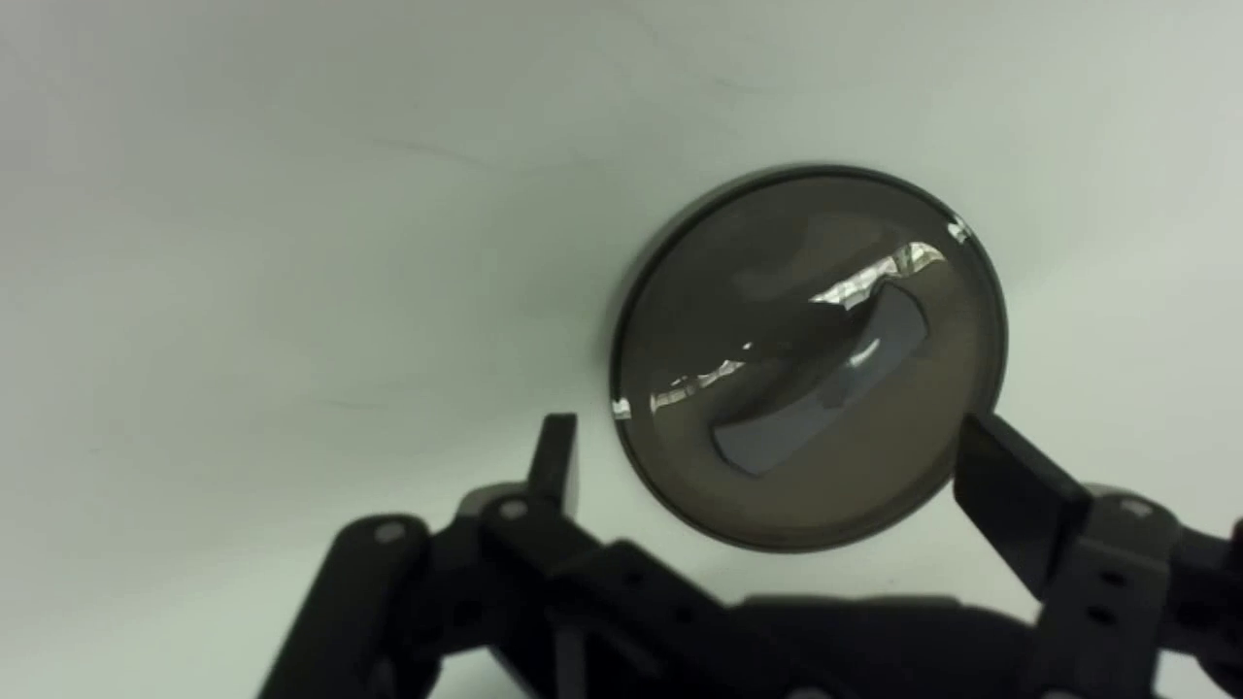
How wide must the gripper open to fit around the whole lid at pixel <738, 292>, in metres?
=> Approximately 0.117 metres.
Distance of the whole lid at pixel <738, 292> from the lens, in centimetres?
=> It's about 19.8 centimetres away.
